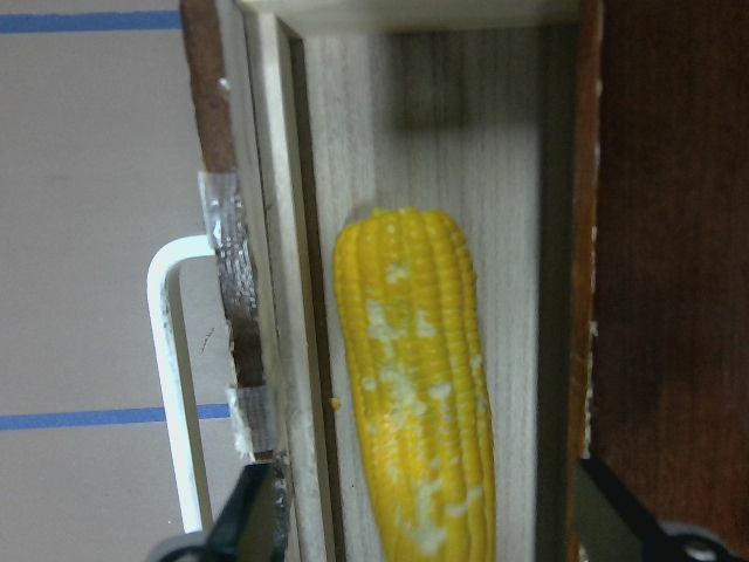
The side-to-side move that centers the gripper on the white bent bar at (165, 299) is 86 millimeters left.
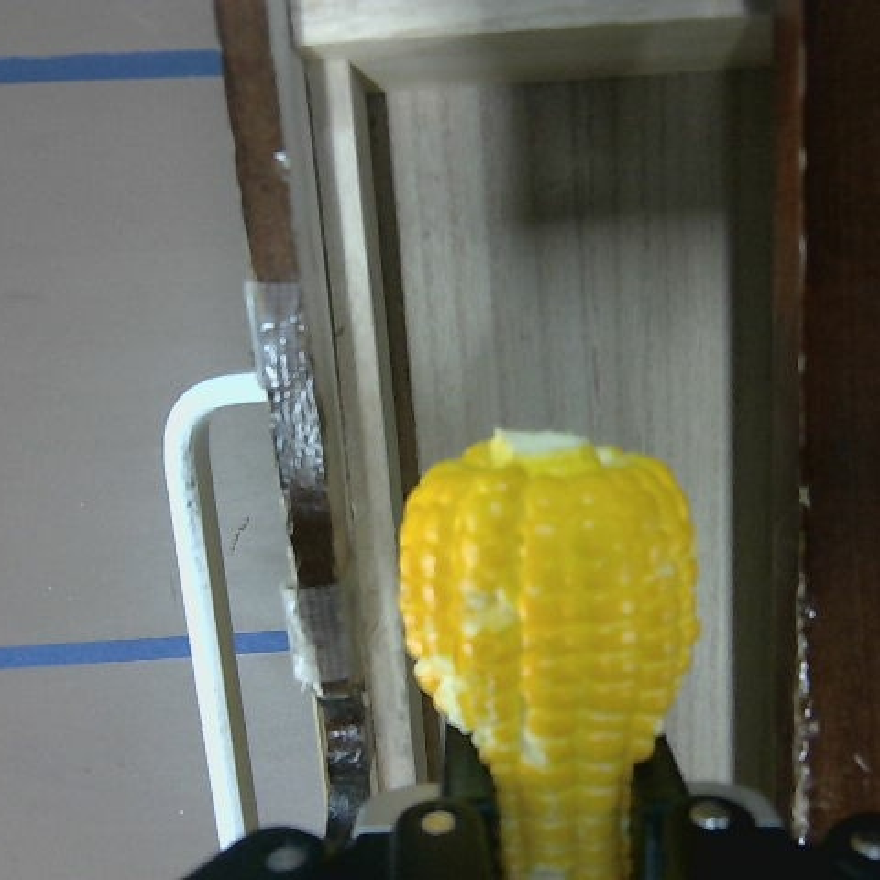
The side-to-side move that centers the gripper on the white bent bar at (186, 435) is 84 millimeters left.
